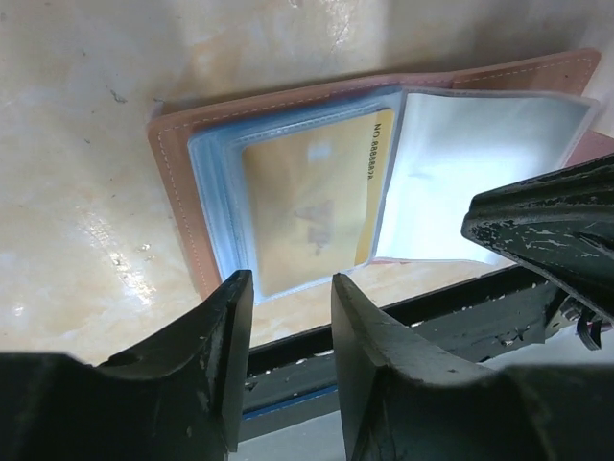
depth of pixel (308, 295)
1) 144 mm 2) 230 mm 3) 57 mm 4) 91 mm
2
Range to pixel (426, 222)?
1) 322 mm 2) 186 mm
2
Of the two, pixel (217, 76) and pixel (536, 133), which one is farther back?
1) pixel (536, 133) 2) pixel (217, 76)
1
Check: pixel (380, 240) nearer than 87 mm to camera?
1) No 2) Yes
1
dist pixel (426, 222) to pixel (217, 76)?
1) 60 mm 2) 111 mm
2
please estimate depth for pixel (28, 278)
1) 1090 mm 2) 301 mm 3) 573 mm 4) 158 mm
4
